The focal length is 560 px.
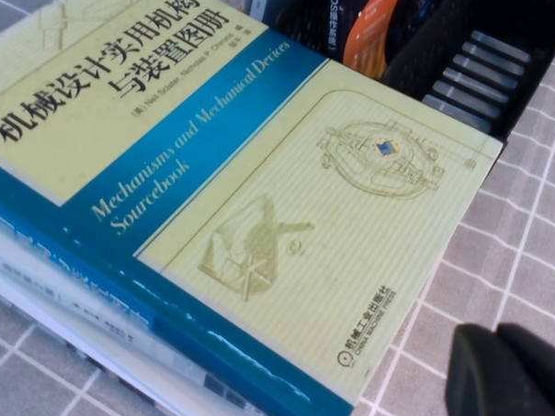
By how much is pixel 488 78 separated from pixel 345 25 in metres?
0.197

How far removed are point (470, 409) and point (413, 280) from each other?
15.9 centimetres

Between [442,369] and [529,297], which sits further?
[529,297]

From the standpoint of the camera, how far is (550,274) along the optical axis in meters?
0.402

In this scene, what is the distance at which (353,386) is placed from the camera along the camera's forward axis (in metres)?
0.227

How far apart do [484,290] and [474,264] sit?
0.83 inches

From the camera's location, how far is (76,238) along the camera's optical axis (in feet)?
0.820

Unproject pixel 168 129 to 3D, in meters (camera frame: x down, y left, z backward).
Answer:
(-0.042, 0.057, -0.293)

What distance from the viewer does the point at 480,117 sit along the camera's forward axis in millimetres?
488

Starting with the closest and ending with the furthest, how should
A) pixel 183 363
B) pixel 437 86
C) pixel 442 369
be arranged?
pixel 183 363 → pixel 442 369 → pixel 437 86

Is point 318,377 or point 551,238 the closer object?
point 318,377

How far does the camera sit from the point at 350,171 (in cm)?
29.2

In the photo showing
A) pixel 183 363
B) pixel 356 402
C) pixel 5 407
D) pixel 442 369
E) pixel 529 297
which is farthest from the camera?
pixel 529 297

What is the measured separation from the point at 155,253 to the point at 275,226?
0.057m

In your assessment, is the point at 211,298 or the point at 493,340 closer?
the point at 493,340

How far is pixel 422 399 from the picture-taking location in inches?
13.25

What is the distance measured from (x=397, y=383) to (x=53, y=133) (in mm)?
242

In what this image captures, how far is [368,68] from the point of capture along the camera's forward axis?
444 mm

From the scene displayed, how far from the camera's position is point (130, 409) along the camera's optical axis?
0.312 meters

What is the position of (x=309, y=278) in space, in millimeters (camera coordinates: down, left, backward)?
(32, -14, -252)

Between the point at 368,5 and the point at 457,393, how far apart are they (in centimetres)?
33.8

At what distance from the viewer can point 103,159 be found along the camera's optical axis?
0.276 metres

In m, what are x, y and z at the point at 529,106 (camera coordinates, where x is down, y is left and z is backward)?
(-0.090, -0.225, -0.506)
